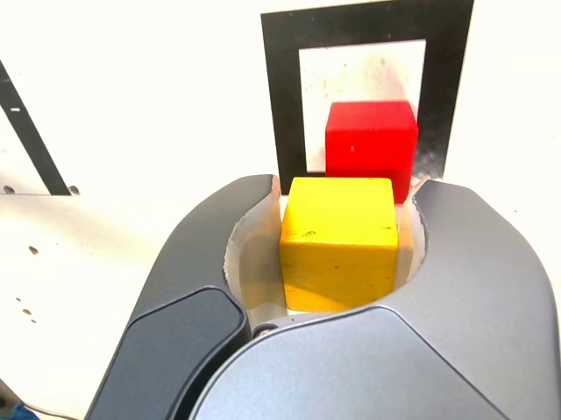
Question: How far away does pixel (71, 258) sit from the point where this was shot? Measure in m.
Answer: It's 0.314 m away.

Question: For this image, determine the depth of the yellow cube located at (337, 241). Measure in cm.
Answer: I'd estimate 11.2 cm.

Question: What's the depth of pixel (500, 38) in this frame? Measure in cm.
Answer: 15.6 cm.

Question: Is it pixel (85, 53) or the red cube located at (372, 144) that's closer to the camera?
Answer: It looks like the red cube located at (372, 144) is nearer.

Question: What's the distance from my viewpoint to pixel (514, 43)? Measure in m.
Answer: Close to 0.156 m.

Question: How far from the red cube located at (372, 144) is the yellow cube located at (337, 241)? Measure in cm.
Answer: Estimated: 6.1 cm.

